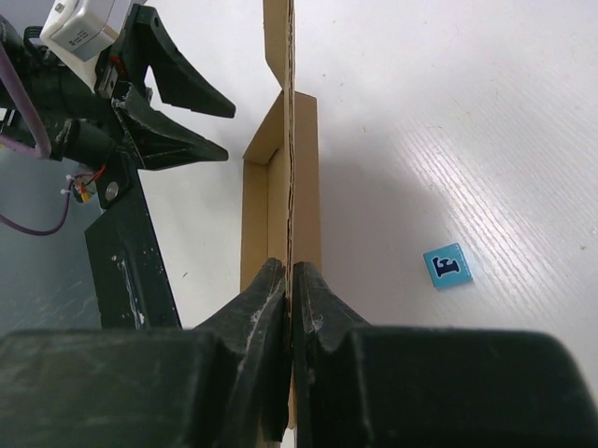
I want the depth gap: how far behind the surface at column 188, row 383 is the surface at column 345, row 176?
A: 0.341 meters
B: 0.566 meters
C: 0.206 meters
A
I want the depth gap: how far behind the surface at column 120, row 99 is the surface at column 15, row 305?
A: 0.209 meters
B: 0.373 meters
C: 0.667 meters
B
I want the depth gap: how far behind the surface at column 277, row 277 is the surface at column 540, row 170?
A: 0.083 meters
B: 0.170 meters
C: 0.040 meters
B
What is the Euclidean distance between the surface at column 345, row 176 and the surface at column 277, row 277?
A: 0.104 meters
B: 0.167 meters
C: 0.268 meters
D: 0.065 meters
C
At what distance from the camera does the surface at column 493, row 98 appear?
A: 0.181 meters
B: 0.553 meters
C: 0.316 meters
C
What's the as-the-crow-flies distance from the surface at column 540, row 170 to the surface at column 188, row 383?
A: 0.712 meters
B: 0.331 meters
B
